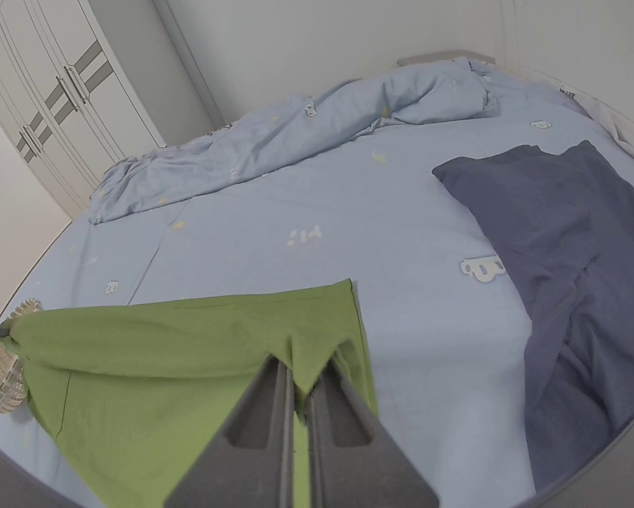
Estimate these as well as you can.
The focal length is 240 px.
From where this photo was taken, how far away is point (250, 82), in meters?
1.198 meters
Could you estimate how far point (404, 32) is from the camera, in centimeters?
93.6 centimeters
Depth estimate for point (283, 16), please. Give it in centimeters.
91.4 centimeters
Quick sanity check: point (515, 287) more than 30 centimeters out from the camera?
No
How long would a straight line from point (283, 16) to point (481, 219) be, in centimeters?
138.9 centimeters
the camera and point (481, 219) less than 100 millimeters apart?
No
